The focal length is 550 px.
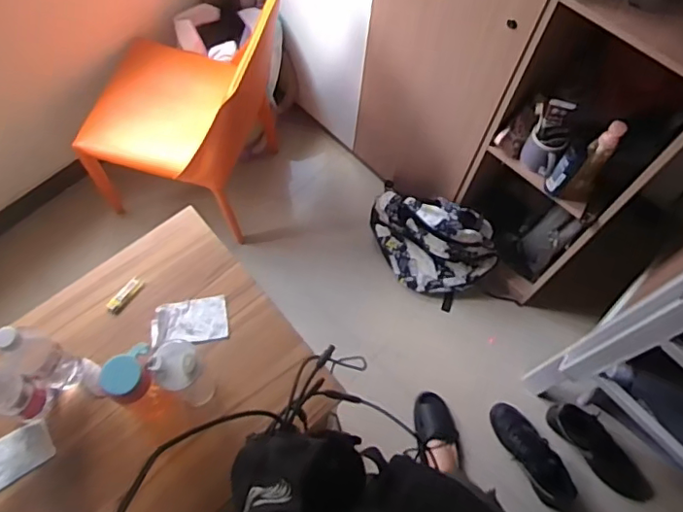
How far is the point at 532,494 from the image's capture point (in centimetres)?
174.7

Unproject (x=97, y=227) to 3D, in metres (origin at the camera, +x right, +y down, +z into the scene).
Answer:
(-0.935, -0.109, 2.066)

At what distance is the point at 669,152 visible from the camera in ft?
3.606

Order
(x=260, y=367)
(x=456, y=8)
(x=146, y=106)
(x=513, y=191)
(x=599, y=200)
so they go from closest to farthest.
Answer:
(x=260, y=367) < (x=456, y=8) < (x=599, y=200) < (x=146, y=106) < (x=513, y=191)

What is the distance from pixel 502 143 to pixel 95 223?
150.3cm

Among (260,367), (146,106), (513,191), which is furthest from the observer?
(513,191)

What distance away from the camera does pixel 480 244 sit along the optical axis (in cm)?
170.9

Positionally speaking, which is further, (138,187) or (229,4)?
(138,187)

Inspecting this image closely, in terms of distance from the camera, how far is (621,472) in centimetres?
169.2

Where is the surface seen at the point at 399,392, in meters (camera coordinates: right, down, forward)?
(0.187, 0.439, 1.863)

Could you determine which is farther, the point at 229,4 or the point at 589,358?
the point at 229,4

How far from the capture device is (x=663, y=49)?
0.983 metres

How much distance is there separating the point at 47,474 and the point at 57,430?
2.62 inches

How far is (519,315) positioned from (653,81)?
897 mm

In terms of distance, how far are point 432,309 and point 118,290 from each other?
3.781 ft

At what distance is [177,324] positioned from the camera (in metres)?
1.014

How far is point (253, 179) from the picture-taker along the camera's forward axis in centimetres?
218.0

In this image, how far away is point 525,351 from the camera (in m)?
1.852

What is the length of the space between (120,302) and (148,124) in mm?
861

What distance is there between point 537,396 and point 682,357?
0.759 metres

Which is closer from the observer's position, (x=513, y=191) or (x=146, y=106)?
(x=146, y=106)

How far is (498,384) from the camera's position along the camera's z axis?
1840mm

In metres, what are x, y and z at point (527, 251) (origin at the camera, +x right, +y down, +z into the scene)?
(0.608, -0.021, 1.851)
